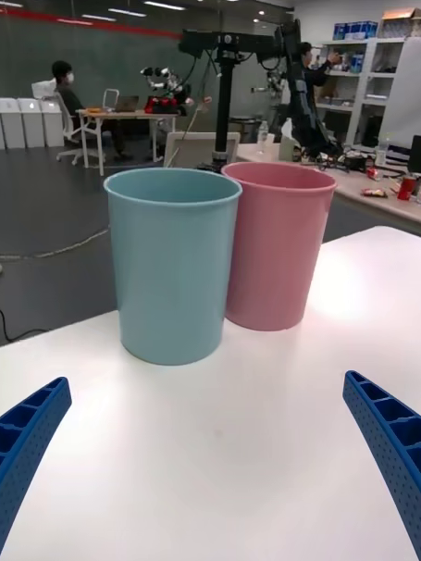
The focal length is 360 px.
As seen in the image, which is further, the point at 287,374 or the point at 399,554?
the point at 287,374

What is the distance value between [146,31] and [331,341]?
7667 mm

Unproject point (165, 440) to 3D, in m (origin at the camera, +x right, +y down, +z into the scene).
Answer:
(-0.048, 0.168, 0.380)

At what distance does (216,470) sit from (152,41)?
784.7 centimetres

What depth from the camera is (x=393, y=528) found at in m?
0.312

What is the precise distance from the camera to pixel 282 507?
324 millimetres

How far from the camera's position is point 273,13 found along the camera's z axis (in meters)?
7.147

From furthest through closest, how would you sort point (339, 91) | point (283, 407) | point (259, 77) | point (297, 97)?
point (259, 77), point (339, 91), point (297, 97), point (283, 407)

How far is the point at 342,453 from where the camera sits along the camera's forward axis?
14.83 inches

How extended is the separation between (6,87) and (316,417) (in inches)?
279.95

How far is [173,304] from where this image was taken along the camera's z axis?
0.434 meters

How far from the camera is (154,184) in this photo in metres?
0.499

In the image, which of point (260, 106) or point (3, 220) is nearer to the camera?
point (3, 220)

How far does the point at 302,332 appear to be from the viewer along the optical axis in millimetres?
562

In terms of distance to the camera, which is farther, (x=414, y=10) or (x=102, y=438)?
(x=414, y=10)

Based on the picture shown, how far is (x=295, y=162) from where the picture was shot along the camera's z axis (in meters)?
2.315

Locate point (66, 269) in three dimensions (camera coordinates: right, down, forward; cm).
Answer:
(-107.5, -7.9, 269.5)

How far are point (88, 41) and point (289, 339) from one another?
287.46 inches

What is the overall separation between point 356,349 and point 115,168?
5.124 metres

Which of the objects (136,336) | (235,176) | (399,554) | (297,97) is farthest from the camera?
(297,97)

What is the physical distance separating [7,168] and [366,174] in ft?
16.801

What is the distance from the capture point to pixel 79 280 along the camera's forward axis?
2.561 metres

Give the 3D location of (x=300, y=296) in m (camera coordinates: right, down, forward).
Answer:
(0.136, 0.025, 0.550)
